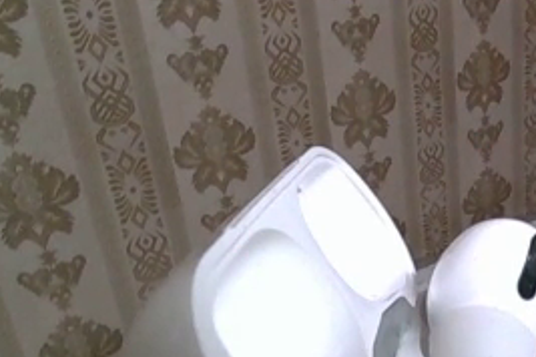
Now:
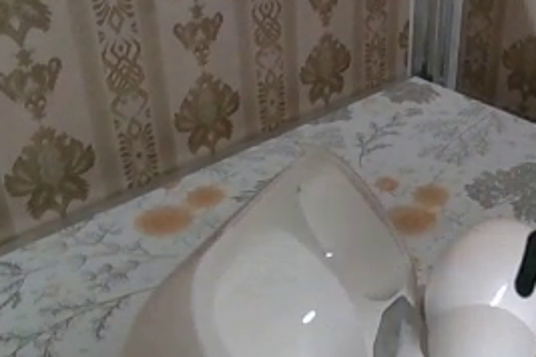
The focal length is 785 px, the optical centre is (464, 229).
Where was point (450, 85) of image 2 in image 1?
out of view
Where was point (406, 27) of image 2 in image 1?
out of view
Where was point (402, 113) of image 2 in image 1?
out of view
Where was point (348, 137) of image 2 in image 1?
out of view
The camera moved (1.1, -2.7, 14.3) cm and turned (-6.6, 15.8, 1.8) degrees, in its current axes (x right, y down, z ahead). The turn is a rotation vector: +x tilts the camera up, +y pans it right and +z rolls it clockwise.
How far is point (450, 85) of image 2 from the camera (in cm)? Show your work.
Same point in image 1: out of view, so can't triangulate
Depth ≈ 88.5 cm
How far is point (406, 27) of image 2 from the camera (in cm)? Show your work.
Same point in image 1: out of view, so can't triangulate
Depth ≈ 84.6 cm
